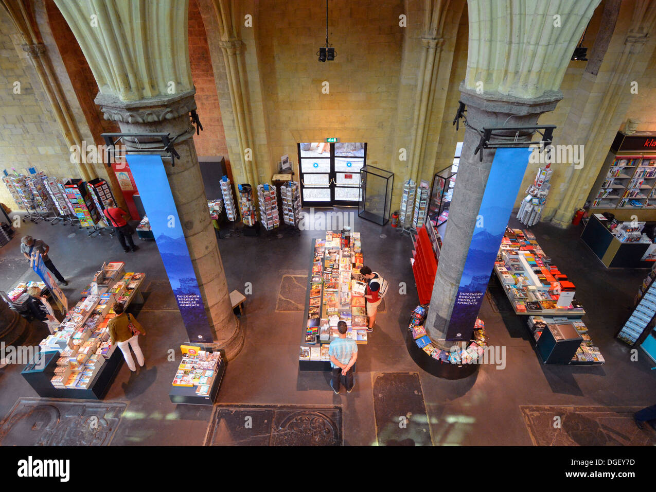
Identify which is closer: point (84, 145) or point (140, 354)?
point (140, 354)

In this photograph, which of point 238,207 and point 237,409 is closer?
point 237,409

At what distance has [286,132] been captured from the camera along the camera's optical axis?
13.2 m

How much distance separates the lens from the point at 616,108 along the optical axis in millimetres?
11426

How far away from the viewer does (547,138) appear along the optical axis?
19.2 feet

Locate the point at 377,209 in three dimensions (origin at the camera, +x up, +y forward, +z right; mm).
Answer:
(1428, 14486, 1943)

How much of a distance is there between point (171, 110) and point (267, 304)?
6022 millimetres

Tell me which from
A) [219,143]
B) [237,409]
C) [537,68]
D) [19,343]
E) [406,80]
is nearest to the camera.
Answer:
[537,68]

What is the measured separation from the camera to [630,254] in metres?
11.3

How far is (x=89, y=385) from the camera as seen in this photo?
7.95 metres

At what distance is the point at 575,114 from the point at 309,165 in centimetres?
915

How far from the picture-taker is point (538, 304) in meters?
9.28

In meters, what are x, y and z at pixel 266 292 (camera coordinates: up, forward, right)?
(-1.37, 10.98, -1.84)

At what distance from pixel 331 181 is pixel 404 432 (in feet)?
31.7

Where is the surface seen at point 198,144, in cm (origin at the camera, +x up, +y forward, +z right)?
(378, 1375, -485)

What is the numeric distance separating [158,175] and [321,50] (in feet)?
19.4

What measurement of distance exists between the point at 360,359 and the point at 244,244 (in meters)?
6.30

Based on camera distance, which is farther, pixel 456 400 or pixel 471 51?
pixel 456 400

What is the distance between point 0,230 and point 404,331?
14609mm

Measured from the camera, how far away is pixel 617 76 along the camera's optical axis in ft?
35.9

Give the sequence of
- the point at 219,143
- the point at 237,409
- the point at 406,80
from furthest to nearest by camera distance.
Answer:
the point at 219,143, the point at 406,80, the point at 237,409

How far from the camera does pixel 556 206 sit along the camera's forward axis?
13.6 m

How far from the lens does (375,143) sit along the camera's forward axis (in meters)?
13.3
